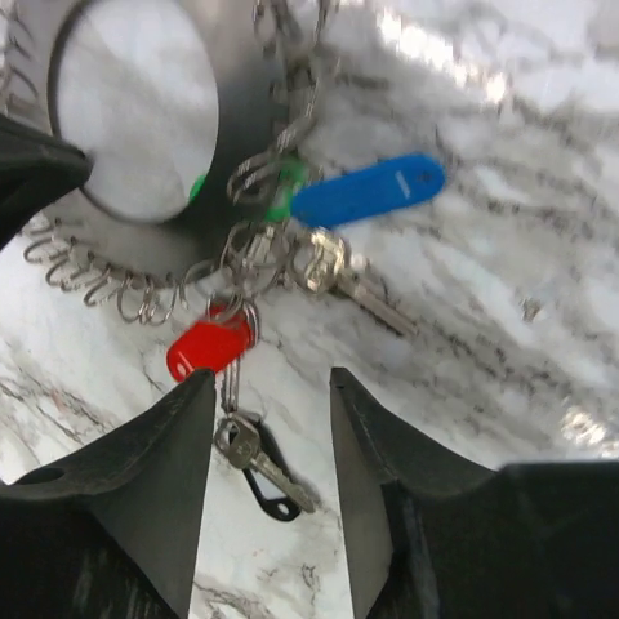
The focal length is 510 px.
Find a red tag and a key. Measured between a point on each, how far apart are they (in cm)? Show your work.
Red tag: at (208, 344), depth ≈ 20.2 cm
Key: at (329, 271), depth ≈ 17.9 cm
Offset in the image plane ≈ 5.4 cm
Depth offset = 20.2 - 17.9 = 2.3 cm
Distance = √(offset in the image plane² + depth offset²) = √(5.4² + 2.3²) = 5.9 cm
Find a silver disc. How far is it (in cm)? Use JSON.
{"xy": [116, 99], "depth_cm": 19.8}
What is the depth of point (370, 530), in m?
0.071
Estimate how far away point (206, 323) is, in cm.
20.4
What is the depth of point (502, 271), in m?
0.155
